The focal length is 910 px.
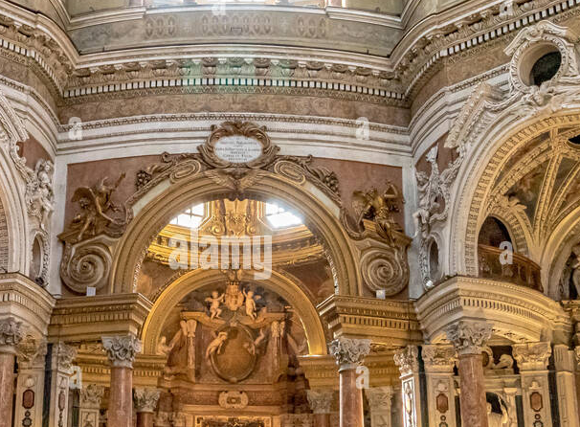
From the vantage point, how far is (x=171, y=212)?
18.2 metres

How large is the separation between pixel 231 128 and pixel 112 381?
557 cm

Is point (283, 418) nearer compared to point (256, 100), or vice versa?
point (256, 100)

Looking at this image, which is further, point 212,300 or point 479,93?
point 212,300

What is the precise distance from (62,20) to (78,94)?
1.64m

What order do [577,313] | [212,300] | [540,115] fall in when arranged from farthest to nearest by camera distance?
[212,300] → [577,313] → [540,115]

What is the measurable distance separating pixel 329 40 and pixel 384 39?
1241 millimetres

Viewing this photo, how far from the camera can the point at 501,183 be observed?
57.8 feet

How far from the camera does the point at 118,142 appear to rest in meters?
18.5

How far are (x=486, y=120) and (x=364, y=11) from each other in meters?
4.58

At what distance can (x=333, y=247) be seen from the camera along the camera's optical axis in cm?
1801

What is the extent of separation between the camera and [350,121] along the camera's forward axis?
19.1m

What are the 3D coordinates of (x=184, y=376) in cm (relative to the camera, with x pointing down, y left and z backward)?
(464, 301, -2549)

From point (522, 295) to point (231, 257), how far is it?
956 cm

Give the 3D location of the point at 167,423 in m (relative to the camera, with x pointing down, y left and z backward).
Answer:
(5.85, 3.39, -24.80)

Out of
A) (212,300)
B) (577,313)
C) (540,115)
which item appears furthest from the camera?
(212,300)

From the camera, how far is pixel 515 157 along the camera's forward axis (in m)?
17.4

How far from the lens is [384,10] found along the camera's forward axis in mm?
20449

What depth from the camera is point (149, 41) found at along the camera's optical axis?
63.2ft

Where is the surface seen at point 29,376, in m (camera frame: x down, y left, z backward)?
(3.07, 4.92, -16.68)

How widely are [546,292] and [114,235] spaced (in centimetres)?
888

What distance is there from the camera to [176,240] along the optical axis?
80.8 ft
